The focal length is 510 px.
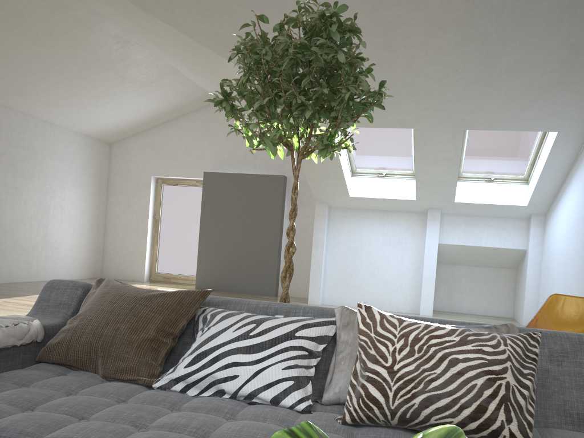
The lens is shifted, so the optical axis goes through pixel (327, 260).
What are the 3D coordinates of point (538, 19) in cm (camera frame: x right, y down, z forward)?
(187, -213, 447)

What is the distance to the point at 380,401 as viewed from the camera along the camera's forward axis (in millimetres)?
1394

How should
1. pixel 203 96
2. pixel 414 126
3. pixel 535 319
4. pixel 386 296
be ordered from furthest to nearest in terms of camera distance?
pixel 203 96, pixel 386 296, pixel 414 126, pixel 535 319

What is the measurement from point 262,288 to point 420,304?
3009 mm

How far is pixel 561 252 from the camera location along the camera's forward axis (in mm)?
6634

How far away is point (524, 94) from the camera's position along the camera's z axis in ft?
17.6

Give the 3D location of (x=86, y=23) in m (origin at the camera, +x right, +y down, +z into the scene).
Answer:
(-3.09, -3.06, 6.52)

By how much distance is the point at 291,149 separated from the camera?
2365 millimetres

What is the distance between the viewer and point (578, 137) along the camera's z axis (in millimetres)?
5890

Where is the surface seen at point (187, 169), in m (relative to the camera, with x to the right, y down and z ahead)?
(-2.77, -1.83, 10.07)

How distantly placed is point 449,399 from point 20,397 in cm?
121

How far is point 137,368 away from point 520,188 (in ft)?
23.0

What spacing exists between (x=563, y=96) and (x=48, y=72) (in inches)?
271

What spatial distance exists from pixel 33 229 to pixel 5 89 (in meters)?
2.33

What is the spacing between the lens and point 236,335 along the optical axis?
5.50ft

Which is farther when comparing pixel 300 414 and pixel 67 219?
pixel 67 219

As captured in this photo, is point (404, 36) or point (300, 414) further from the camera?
point (404, 36)

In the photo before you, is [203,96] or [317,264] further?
[203,96]

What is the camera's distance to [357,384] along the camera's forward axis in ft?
4.89

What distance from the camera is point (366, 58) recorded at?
2.57 meters

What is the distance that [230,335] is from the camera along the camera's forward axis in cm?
168

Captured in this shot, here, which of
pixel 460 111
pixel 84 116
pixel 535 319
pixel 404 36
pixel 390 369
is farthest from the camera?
pixel 84 116

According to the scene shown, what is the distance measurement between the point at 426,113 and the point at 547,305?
10.0 feet
